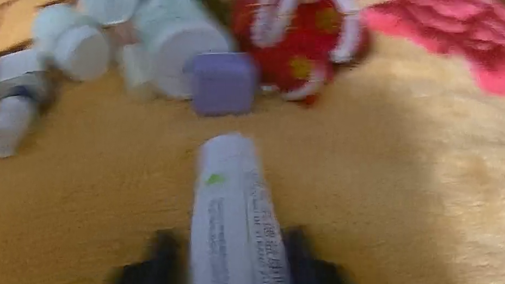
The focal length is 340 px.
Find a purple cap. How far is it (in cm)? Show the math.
Position in the image: (221, 84)
Edge pixels: (191, 87), (258, 81)
Apparent size = sqrt((258 - 191)^2 + (87 - 81)^2) = 67 px
Physical size: about 3.4 cm
Depth = focal length * physical size / apparent size = 340 * 3.4 / 67 = 17.3 cm
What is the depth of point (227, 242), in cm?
9.4
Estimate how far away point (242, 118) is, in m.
0.174
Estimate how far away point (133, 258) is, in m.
0.110
